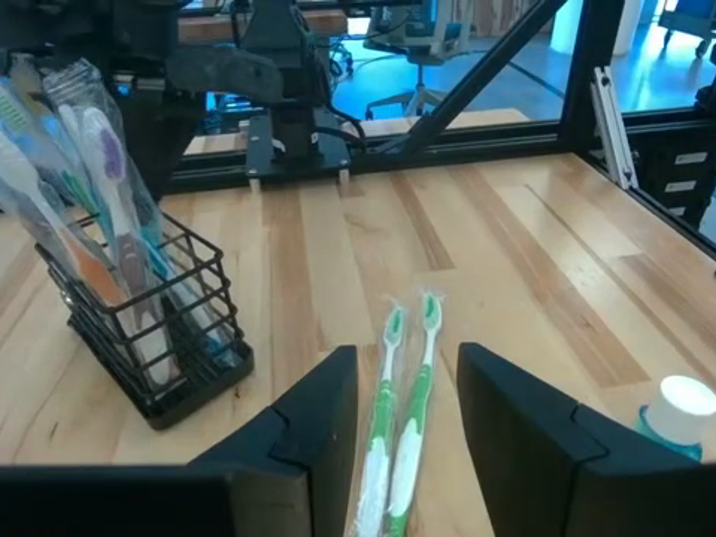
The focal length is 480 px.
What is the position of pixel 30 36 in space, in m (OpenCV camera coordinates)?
(-0.147, -0.104, 0.218)

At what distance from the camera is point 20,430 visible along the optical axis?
31.5 cm

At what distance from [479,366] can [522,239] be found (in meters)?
0.40

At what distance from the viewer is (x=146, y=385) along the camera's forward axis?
292 millimetres

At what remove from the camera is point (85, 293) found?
0.27m

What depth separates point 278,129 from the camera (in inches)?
22.30

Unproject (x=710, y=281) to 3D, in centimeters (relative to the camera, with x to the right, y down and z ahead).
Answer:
(30.1, 1.1, 40.2)

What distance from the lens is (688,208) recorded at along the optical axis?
0.69 metres

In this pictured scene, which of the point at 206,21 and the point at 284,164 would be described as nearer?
the point at 284,164

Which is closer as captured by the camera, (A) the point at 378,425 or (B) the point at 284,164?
(A) the point at 378,425

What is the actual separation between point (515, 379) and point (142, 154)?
252mm

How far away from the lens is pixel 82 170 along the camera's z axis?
23.4 centimetres

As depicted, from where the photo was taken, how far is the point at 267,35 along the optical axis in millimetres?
497

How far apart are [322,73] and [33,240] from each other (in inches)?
14.01

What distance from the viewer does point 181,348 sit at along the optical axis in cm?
29.7

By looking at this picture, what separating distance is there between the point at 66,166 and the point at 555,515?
25.1cm

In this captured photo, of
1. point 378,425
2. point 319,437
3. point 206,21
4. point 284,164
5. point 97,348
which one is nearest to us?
point 319,437
